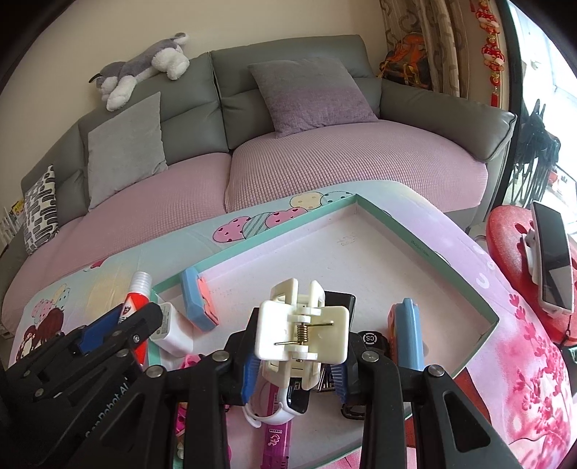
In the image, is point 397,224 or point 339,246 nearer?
point 397,224

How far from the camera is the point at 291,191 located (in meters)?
0.444

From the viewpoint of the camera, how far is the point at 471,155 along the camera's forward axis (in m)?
0.508

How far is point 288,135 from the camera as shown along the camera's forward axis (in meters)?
0.705

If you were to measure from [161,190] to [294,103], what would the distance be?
518 mm

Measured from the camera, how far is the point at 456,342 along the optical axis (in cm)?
13.9

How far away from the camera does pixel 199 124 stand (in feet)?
2.622

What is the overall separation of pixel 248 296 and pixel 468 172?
68.0 cm

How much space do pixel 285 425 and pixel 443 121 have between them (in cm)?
92.3

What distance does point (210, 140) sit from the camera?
828mm

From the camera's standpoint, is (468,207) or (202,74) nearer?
(468,207)

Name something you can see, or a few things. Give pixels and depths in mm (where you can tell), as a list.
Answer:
- cream plastic spring clip [301, 333]: 78 mm
- purple lighter [276, 443]: 109 mm
- white charger [170, 330]: 167 mm
- white wristband [274, 410]

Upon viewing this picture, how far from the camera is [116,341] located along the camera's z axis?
0.257 ft

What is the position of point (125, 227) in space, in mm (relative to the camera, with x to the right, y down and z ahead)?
(-400, -27, 447)

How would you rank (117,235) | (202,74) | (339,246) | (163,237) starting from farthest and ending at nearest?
(202,74), (117,235), (163,237), (339,246)

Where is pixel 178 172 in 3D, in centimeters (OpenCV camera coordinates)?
(-36.4, -21.5, 66.4)

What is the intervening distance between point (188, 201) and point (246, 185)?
13.8 cm

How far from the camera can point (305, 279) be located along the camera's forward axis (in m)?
0.231
